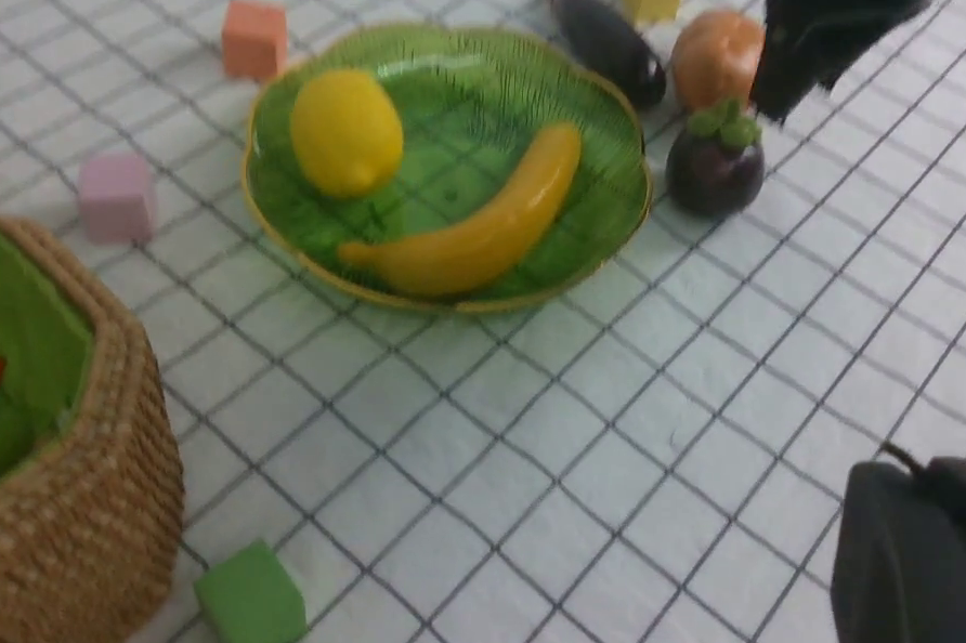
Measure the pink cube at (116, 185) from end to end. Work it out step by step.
Physical size: about 5.1 cm
Endpoints: (116, 154), (116, 243)
Size in the image = 243 - 154 = 89 px
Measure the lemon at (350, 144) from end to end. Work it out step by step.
Physical size: about 7.7 cm
Endpoints: (319, 74), (371, 191)
Size in the image = sqrt((371 - 319)^2 + (191 - 74)^2) = 128 px
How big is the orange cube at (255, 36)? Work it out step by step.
Physical size: about 5.1 cm
Endpoints: (250, 78), (260, 2)
Size in the image = sqrt((260 - 250)^2 + (78 - 2)^2) = 77 px
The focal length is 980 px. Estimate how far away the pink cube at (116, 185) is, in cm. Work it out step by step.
Distance from the camera = focal length * physical size / size in the image = 980 * 5.1 / 89 = 56.2 cm
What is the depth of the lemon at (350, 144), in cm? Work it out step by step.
Distance from the camera = focal length * physical size / size in the image = 980 * 7.7 / 128 = 59.0 cm
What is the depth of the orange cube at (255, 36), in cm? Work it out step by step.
Distance from the camera = focal length * physical size / size in the image = 980 * 5.1 / 77 = 64.9 cm
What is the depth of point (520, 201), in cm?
57.1
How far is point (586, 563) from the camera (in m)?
0.485
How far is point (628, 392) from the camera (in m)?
0.555
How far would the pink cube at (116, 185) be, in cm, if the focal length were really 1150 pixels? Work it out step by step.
Distance from the camera = focal length * physical size / size in the image = 1150 * 5.1 / 89 = 65.9 cm
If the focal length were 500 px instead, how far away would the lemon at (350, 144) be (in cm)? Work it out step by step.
Distance from the camera = focal length * physical size / size in the image = 500 * 7.7 / 128 = 30.1 cm
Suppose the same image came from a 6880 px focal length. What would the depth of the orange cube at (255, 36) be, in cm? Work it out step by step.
Distance from the camera = focal length * physical size / size in the image = 6880 * 5.1 / 77 = 455.7 cm
